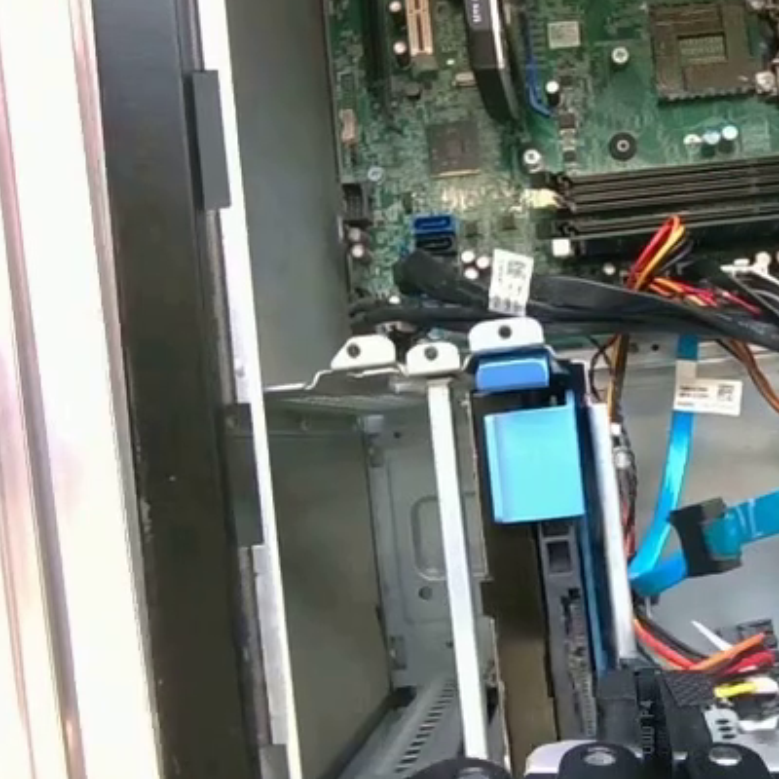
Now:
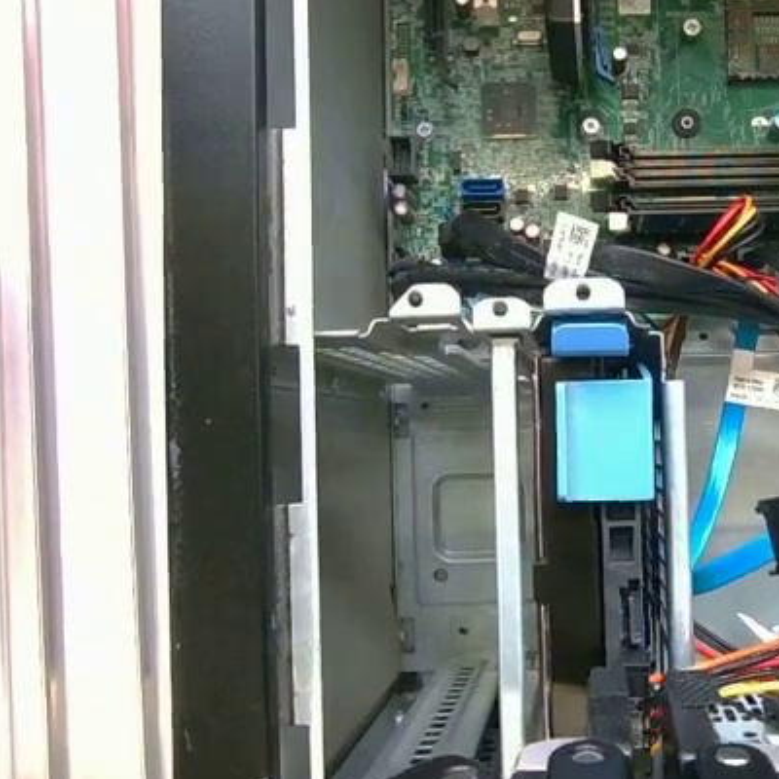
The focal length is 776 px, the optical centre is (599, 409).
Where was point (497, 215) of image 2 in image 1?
[449, 249]
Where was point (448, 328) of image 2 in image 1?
[392, 371]
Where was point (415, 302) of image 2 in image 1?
[354, 354]
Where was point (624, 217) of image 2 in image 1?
[566, 242]
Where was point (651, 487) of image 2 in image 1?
[581, 503]
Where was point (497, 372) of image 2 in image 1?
[434, 411]
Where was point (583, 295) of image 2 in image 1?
[505, 334]
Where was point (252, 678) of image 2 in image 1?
[229, 705]
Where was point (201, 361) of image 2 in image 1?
[161, 425]
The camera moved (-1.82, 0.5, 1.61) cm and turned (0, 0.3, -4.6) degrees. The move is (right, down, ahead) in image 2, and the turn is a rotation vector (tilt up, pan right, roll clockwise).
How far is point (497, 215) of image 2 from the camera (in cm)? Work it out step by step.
Same point in image 1: (449, 249)
Lens distortion: small
Without the rotation = (449, 249) rotated by (0, -0.3, 4.6) degrees = (458, 237)
Parallax in x = 458 - 497 = -39 px
Pixels from centre = 458 - 599 = -141 px
Depth = (focal length · move right - pixels from centre · move ahead) / parallax = (776 · (-1.82) - (-141) · 1.61) / (-39) = (-1412.32 - (-227.01)) / (-39) = -1185.31 / (-39) = 30.4 cm
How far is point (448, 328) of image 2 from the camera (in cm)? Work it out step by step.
Same point in image 1: (392, 371)
Lens distortion: small
Without the rotation = (392, 371) rotated by (0, -0.3, 4.6) degrees = (391, 354)
Parallax in x = 391 - 448 = -57 px
Pixels from centre = 391 - 599 = -208 px
Depth = (focal length · move right - pixels from centre · move ahead) / parallax = (776 · (-1.82) - (-208) · 1.61) / (-57) = (-1412.32 - (-334.88)) / (-57) = -1077.44 / (-57) = 18.9 cm
